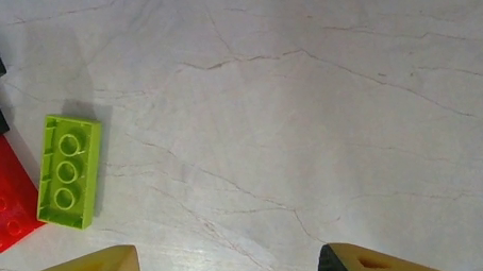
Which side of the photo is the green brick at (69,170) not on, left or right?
right
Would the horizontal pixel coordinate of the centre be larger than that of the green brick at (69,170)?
yes
